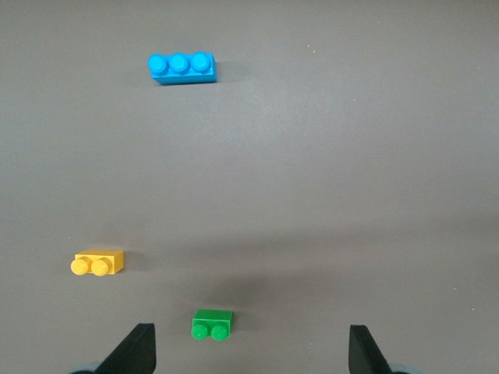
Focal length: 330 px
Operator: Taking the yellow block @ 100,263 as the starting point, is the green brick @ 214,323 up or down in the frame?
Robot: Down.
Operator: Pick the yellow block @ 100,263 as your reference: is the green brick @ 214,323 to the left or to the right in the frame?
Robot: Right.
